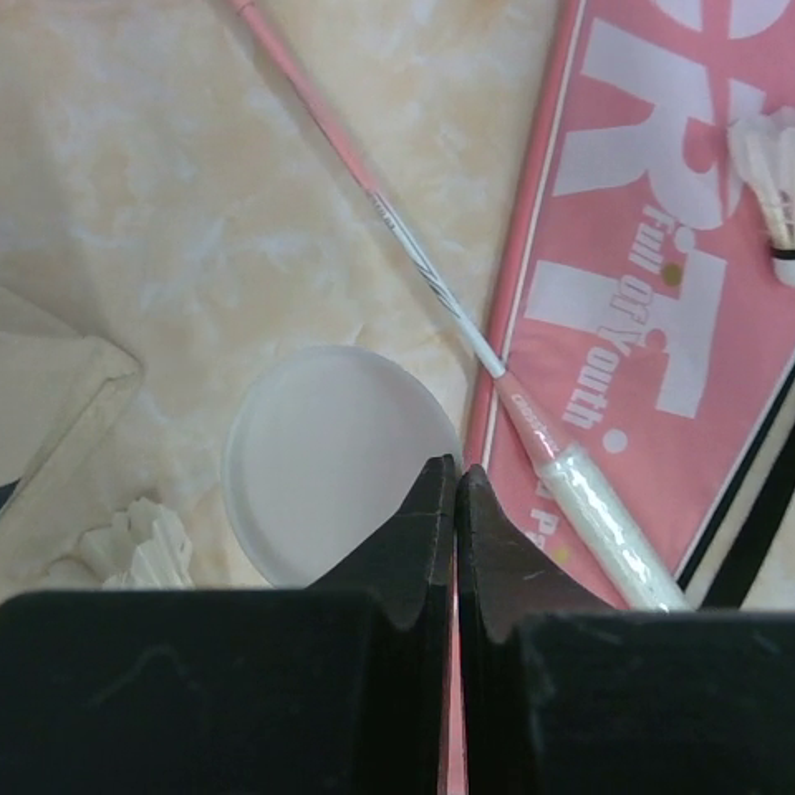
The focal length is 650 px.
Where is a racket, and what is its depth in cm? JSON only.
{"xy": [580, 494], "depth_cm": 29.8}
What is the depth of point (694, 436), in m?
0.33
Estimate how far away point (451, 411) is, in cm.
30.9
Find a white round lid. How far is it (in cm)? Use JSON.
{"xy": [320, 457], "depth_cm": 15.3}
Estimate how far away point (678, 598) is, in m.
0.32
